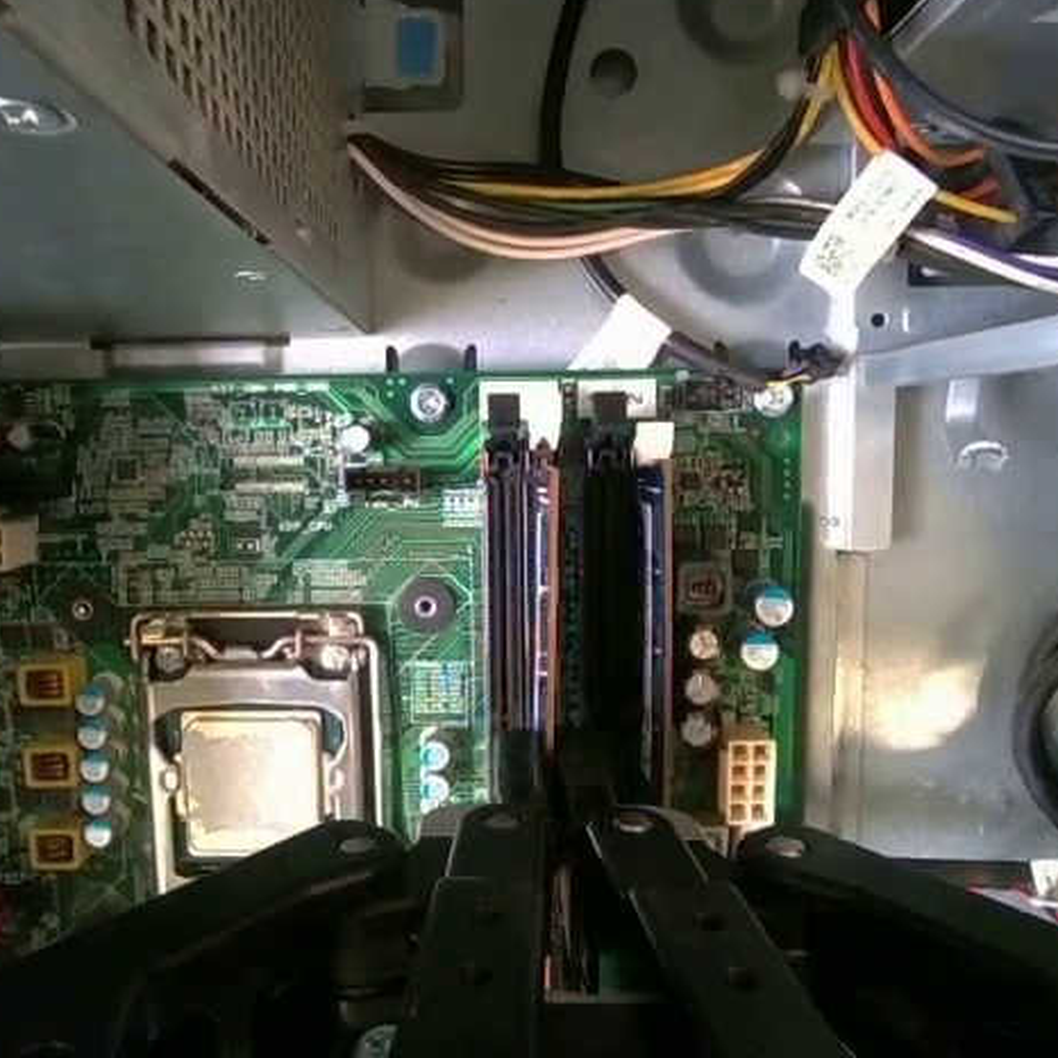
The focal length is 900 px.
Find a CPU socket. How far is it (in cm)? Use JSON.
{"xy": [264, 700], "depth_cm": 19.2}
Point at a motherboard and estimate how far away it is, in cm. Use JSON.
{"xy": [103, 636], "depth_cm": 19.5}
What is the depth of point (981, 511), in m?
0.21
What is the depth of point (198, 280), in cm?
12.6
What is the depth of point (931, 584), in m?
0.21
